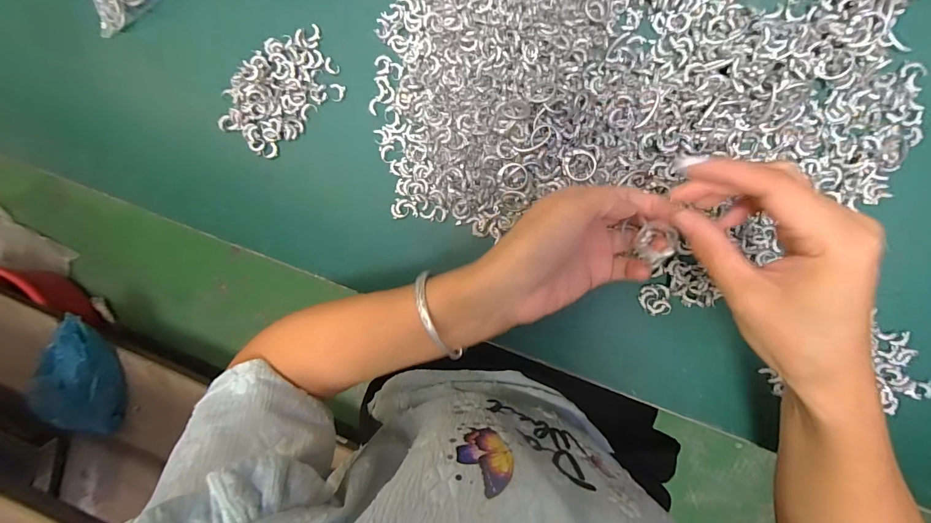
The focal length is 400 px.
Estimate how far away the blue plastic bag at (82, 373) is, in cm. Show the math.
Endpoints: (76, 315), (77, 432)
True size ~ 27.0 cm
Size in pixels = sqrt((77 - 76)**2 + (432 - 315)**2) = 117 px
Distance from the camera = focal length * true size / size in pixels = 400 * 27.0 / 117 = 92.3 cm
